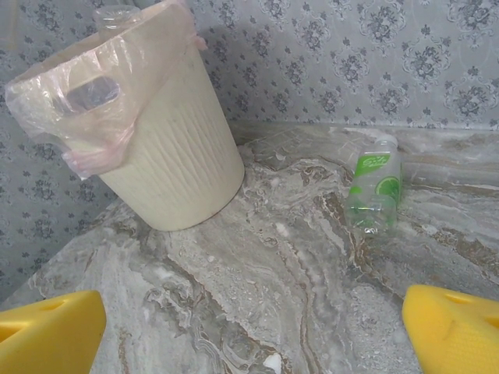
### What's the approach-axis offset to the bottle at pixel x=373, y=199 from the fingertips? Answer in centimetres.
24.1 cm

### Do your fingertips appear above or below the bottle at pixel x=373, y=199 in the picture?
Below

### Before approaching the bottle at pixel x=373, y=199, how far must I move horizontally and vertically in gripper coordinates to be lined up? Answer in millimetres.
Right by 141 mm, down by 90 mm

